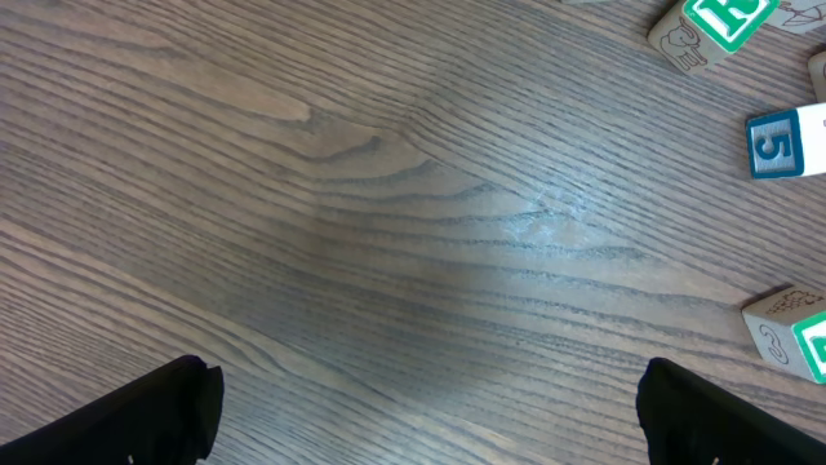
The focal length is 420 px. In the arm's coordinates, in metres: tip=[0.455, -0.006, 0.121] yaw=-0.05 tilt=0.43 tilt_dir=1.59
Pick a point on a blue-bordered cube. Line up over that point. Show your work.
Blue-bordered cube: at (787, 133)
Where the gripper would land: (420, 291)
Gap right in the picture ≈ 0.163 m
Gap up in the picture ≈ 0.076 m
Picture right, in the arm's axes = (cos(yaw), sin(yaw)) = (cos(-0.05), sin(-0.05)) = (0.999, -0.050)
Picture up, in the arm's axes = (-sin(yaw), cos(yaw)) = (0.050, 0.999)
Move = gap right * picture right + gap up * picture up = 0.163 * (0.999, -0.050) + 0.076 * (0.050, 0.999) = (0.167, 0.068) m
Goal = tip + move = (0.455, -0.006) + (0.167, 0.068) = (0.622, 0.062) m
Length of the move = sqrt(0.167^2 + 0.068^2) = 0.180 m
Lined up already (within 0.02 m)? 0.180 >= 0.02, so no
